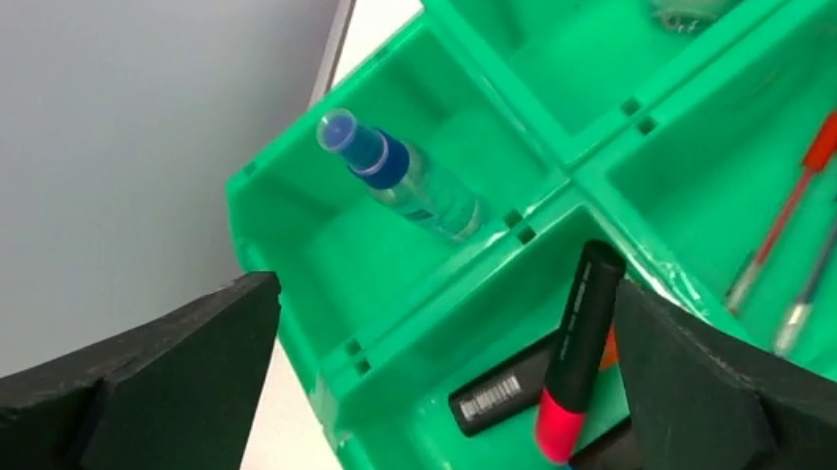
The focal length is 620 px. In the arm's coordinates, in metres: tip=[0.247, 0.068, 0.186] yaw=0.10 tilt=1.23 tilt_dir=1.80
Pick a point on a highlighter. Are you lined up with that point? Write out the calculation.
Highlighter: at (588, 314)
Where the gripper would land if it went straight down: (557, 352)
Offset right in the image ≈ 0.015 m
Offset up in the image ≈ 0.014 m
Image right, in the arm's axes = (cos(yaw), sin(yaw)) = (cos(0.10), sin(0.10)) = (0.995, 0.100)
Image up, in the arm's axes = (-sin(yaw), cos(yaw)) = (-0.100, 0.995)
Move = offset right · image right + offset up · image up = 0.015 · (0.995, 0.100) + 0.014 · (-0.100, 0.995) = (0.014, 0.015) m
New position = tip + move = (0.247, 0.068) + (0.014, 0.015) = (0.261, 0.083) m
Length of the move = √(0.014² + 0.015²) = 0.021 m
Lined up (within 0.02 m)? 0.021 ≥ 0.02, so no
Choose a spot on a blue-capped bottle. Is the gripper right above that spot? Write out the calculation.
Blue-capped bottle: at (406, 180)
Where the gripper would land if it went straight down: (557, 352)
Offset right in the image ≈ -0.052 m
Offset up in the image ≈ 0.070 m
Image right, in the arm's axes = (cos(yaw), sin(yaw)) = (cos(0.10), sin(0.10)) = (0.995, 0.100)
Image up, in the arm's axes = (-sin(yaw), cos(yaw)) = (-0.100, 0.995)
Move = offset right · image right + offset up · image up = -0.052 · (0.995, 0.100) + 0.070 · (-0.100, 0.995) = (-0.059, 0.064) m
New position = tip + move = (0.247, 0.068) + (-0.059, 0.064) = (0.188, 0.132) m
Length of the move = √((-0.059)² + 0.064²) = 0.087 m
Lined up (within 0.02 m)? 0.087 ≥ 0.02, so no
